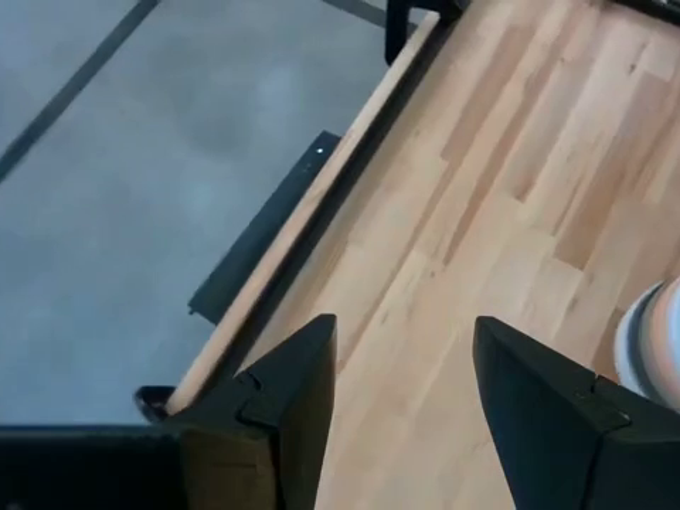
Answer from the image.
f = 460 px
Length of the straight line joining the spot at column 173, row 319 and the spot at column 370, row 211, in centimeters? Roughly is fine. about 104 centimeters
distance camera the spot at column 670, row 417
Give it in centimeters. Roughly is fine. about 6 centimeters
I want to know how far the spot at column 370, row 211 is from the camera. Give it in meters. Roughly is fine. about 0.54 meters
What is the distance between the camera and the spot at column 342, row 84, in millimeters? about 1620 millimeters
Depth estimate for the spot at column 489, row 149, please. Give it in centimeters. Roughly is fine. about 55 centimeters
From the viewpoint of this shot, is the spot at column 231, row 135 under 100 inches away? yes
